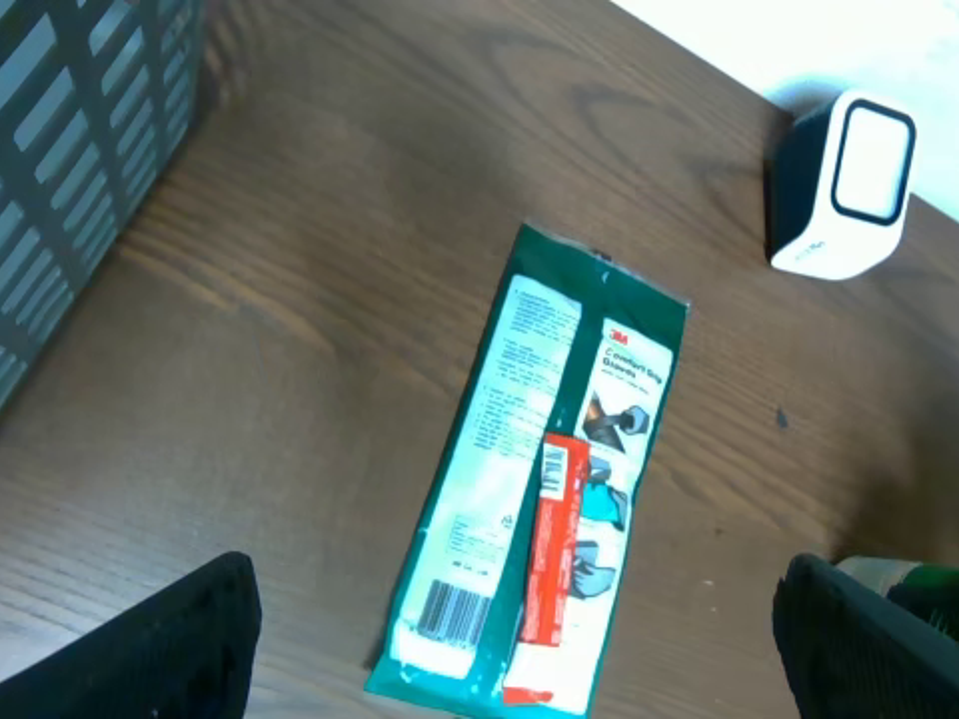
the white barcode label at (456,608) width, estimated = 3.6 centimetres
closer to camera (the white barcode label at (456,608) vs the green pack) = the white barcode label
